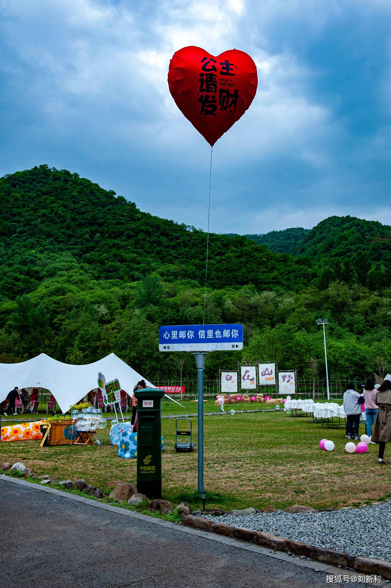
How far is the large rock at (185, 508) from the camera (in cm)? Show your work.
Edge pixels: (175, 508), (191, 508)
Real span: about 18.3 cm
Span in the image = 191 - 175 = 16 px
Focal length: about 470 px
Depth = focal length * real span / span in the image = 470 * 18.3 / 16 = 537.6 cm
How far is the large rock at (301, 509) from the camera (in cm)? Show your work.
Edge pixels: (284, 510), (314, 509)
Real span: about 34.2 cm
Span in the image = sqrt((314 - 284)^2 + (510 - 509)^2) = 30 px
Depth = focal length * real span / span in the image = 470 * 34.2 / 30 = 535.8 cm
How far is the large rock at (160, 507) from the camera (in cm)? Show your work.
Edge pixels: (148, 503), (173, 509)
Real span: about 30.0 cm
Span in the image = sqrt((173 - 148)^2 + (509 - 503)^2) = 26 px
Depth = focal length * real span / span in the image = 470 * 30.0 / 26 = 542.3 cm
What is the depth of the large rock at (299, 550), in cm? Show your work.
Edge pixels: (288, 545), (313, 552)
Real span: about 22.2 cm
Span in the image = sqrt((313 - 288)^2 + (552 - 545)^2) = 26 px
Depth = focal length * real span / span in the image = 470 * 22.2 / 26 = 401.3 cm
